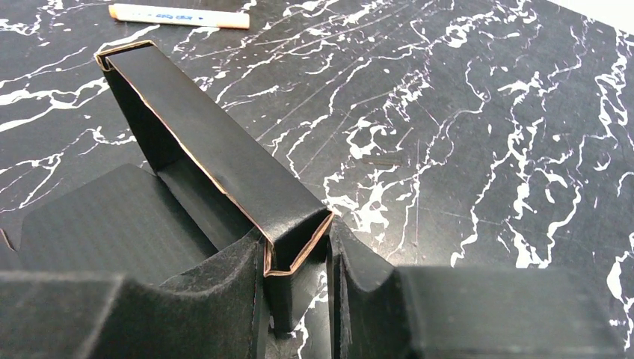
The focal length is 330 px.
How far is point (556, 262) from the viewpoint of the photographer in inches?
8.13

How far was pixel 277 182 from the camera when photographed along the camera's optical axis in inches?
4.61

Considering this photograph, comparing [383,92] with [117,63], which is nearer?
[117,63]

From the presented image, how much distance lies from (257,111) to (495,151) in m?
0.190

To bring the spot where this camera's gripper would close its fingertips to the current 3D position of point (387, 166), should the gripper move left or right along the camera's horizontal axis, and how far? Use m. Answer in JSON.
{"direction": "right", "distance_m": 0.058}

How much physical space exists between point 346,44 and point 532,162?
0.193m

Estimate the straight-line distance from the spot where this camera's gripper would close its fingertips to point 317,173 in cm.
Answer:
7.9

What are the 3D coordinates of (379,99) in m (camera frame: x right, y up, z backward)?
(0.052, 0.071, -0.274)

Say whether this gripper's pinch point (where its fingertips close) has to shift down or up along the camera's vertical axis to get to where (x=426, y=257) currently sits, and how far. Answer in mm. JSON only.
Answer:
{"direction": "down", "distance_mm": 28}

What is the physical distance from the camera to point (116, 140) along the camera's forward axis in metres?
0.220

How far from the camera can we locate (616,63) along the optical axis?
0.350 m

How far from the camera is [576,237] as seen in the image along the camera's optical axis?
0.219 metres

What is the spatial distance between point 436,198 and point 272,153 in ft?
0.389

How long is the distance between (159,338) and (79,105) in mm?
256

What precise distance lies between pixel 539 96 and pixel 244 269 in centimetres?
33.1

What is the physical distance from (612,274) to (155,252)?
281 mm

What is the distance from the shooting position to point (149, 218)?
0.622 feet

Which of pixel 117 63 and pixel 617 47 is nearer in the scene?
pixel 117 63

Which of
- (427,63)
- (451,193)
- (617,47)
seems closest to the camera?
(451,193)

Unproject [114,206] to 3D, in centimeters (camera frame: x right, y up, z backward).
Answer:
(-12.0, -1.4, -19.1)

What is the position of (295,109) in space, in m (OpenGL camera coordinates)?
(-0.017, 0.058, -0.255)

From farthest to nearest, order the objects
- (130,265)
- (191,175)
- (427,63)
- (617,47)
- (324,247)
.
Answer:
1. (617,47)
2. (427,63)
3. (191,175)
4. (130,265)
5. (324,247)

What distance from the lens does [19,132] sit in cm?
21.5

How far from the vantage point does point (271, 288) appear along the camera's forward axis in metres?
0.109

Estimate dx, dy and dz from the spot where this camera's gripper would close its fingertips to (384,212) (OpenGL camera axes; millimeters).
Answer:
(52, -2, -63)

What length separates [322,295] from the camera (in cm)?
17.9

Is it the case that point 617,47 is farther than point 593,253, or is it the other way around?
point 617,47
